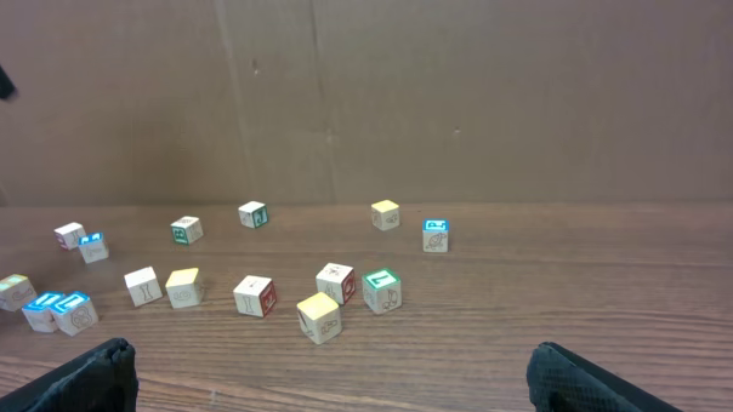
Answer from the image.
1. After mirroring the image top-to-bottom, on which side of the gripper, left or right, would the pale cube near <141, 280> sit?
Left.
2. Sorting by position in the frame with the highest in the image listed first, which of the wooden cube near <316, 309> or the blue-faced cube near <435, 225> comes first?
The blue-faced cube.
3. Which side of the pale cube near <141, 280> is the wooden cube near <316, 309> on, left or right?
Right.
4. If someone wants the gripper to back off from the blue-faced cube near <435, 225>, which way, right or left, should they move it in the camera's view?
Left.
